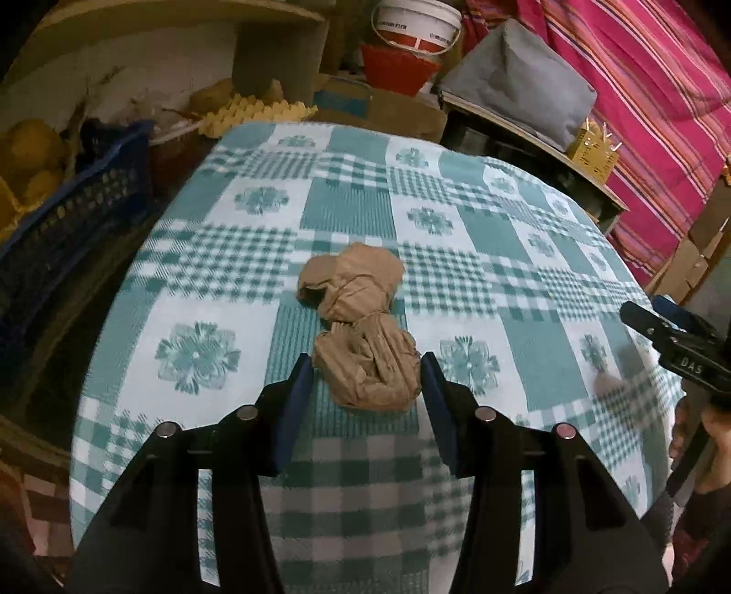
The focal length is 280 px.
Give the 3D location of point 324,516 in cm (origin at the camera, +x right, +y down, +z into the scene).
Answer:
(-1.8, 9.9, 9.4)

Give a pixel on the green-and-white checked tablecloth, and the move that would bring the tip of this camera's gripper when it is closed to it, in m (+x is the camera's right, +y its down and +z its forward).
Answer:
(526, 347), offset (0.122, 0.008, 0.055)

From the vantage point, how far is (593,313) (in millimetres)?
240

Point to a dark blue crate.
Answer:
(69, 215)

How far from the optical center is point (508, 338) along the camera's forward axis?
0.187 m

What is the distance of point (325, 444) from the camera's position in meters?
0.118

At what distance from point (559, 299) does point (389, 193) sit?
0.208 m

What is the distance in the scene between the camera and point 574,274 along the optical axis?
28.1 cm

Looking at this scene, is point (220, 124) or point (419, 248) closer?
point (419, 248)

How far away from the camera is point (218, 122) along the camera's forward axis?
0.451 m

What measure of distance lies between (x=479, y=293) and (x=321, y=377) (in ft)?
0.464

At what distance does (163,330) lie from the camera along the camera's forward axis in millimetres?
130

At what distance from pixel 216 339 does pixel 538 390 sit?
209 mm

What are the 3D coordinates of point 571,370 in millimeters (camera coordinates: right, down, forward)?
(171, 66, 181)

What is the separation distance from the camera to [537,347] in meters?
0.189

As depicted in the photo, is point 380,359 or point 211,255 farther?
point 211,255

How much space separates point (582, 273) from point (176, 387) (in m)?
0.429

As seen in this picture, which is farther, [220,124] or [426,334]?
[220,124]

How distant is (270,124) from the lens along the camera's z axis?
34.1 cm
